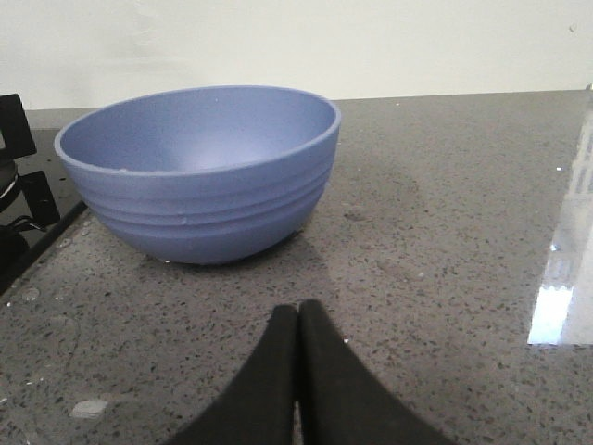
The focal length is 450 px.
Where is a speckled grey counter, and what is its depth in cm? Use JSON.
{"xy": [446, 232], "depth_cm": 27.3}
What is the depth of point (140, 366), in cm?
19.2
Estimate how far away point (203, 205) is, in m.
0.191
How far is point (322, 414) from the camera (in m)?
0.068
